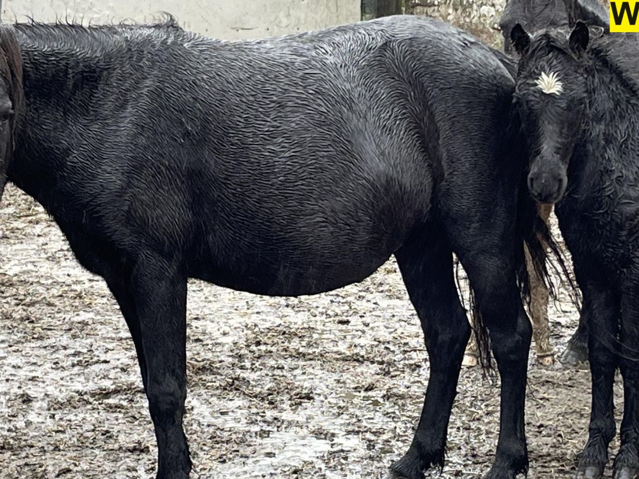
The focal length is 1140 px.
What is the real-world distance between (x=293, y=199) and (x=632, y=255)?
143 centimetres

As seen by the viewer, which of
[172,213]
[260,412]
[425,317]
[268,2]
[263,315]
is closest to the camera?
[172,213]

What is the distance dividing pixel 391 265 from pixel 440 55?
4301 millimetres

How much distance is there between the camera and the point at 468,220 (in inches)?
174

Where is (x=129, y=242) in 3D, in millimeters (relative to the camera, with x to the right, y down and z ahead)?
(-653, 10, 3955)

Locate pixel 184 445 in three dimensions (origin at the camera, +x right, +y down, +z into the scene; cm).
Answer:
(-50, 76, 423)

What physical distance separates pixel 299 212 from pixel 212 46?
717mm

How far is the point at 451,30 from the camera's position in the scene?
4.66 m

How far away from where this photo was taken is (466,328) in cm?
473

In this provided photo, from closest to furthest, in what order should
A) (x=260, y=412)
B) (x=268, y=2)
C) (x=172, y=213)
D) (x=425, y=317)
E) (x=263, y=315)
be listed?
(x=172, y=213), (x=425, y=317), (x=260, y=412), (x=263, y=315), (x=268, y=2)

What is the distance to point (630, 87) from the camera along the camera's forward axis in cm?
467

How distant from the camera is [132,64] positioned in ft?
13.4

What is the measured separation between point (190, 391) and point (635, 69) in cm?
295

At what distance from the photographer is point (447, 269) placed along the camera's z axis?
4.73 metres

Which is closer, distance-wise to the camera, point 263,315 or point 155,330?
point 155,330

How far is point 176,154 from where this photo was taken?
4.05m

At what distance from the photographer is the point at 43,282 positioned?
319 inches

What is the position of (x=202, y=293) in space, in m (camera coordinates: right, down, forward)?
(-0.81, 0.37, 7.94)

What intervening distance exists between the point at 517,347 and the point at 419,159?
0.87 m

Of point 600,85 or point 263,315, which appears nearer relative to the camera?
point 600,85

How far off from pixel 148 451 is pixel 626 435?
2.11m

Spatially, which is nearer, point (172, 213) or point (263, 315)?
point (172, 213)

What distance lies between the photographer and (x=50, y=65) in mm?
3943
